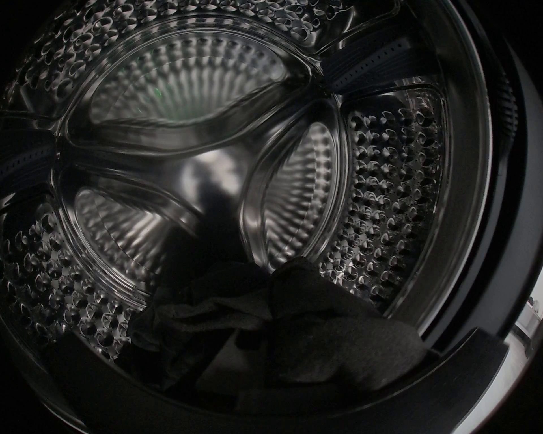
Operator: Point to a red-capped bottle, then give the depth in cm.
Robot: I can't tell, because I don't see any red-capped bottle.
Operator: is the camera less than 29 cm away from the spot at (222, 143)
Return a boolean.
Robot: true
